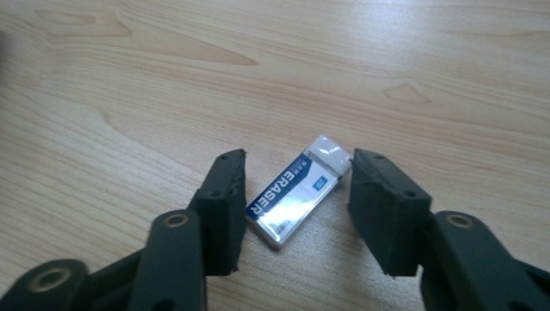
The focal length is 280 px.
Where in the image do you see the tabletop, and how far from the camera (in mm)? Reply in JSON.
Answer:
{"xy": [162, 84], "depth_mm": 136}

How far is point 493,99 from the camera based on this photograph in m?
0.130

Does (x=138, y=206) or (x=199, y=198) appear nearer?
(x=199, y=198)

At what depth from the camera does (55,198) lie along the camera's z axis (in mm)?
111

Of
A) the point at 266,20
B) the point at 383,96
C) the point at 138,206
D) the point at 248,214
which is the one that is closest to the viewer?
the point at 248,214

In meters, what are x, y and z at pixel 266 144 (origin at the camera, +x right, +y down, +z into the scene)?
(-0.003, -0.005, 0.121)

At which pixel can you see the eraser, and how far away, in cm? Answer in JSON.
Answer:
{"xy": [297, 192], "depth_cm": 10.0}

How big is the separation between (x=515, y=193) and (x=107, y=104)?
0.179 metres

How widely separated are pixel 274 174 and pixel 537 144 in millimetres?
113

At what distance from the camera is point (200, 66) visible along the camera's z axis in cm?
14.0

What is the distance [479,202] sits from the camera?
10.9 cm

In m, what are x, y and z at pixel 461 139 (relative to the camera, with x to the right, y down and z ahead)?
(0.081, -0.007, 0.121)

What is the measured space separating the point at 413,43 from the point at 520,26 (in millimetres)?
61

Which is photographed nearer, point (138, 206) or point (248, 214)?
point (248, 214)

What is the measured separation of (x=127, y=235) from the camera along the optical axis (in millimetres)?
105

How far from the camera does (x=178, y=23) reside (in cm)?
15.4

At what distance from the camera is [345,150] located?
0.119 meters

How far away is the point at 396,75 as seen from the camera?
0.448 feet
